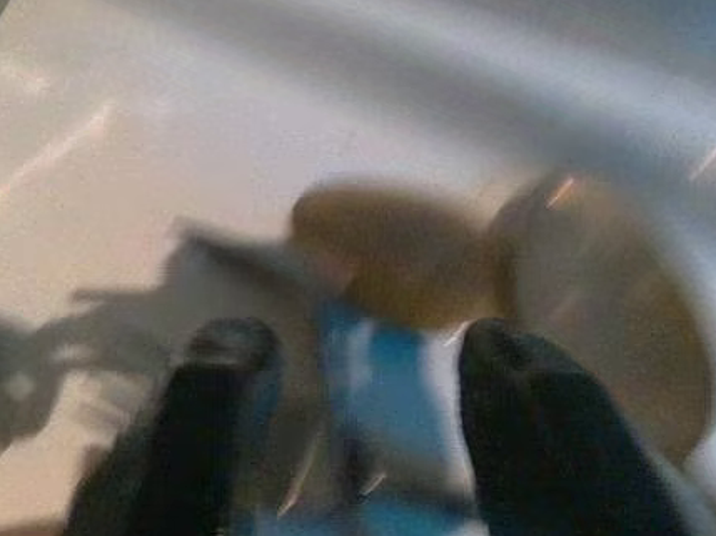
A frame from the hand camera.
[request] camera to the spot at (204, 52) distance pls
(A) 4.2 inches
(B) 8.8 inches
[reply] (B) 8.8 inches
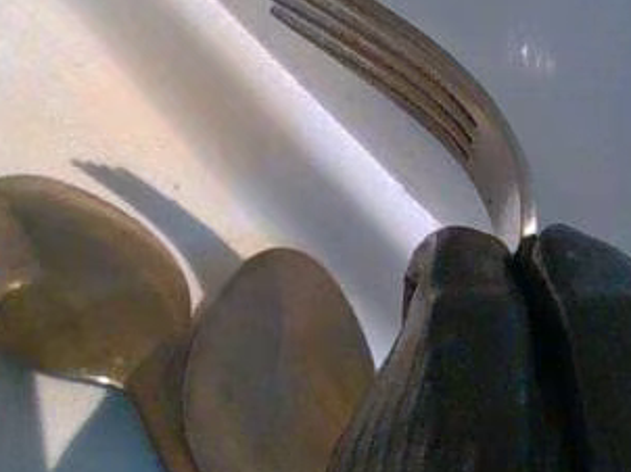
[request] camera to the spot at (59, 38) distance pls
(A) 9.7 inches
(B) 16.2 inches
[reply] (A) 9.7 inches
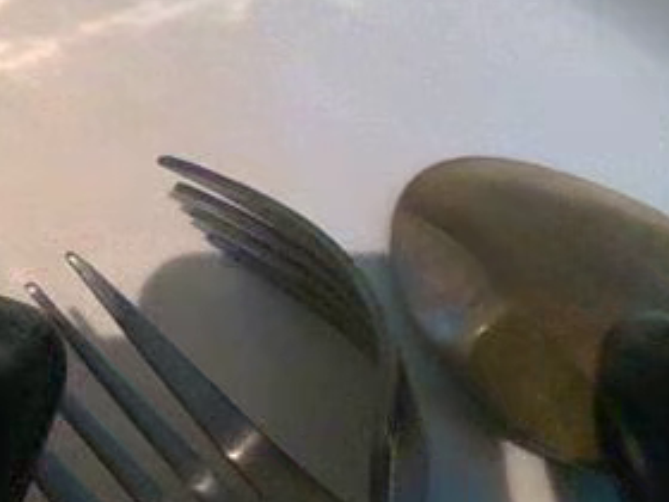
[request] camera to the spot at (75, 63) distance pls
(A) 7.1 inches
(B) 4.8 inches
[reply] (A) 7.1 inches
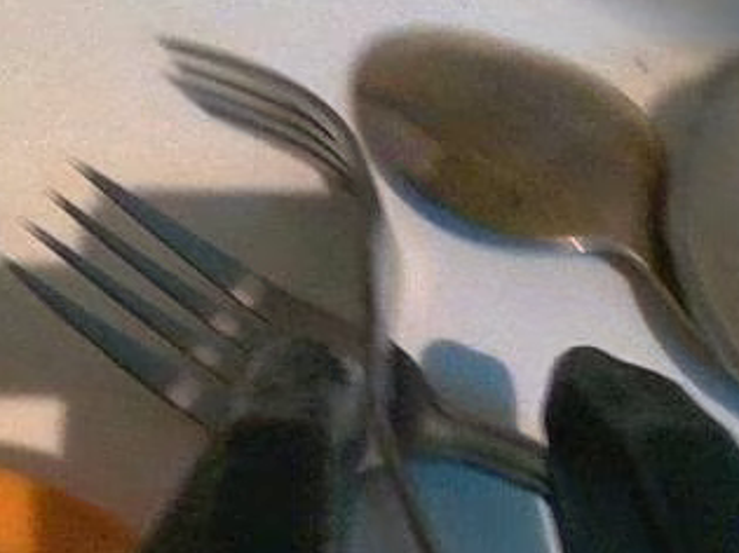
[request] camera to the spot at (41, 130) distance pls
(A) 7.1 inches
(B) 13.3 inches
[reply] (A) 7.1 inches
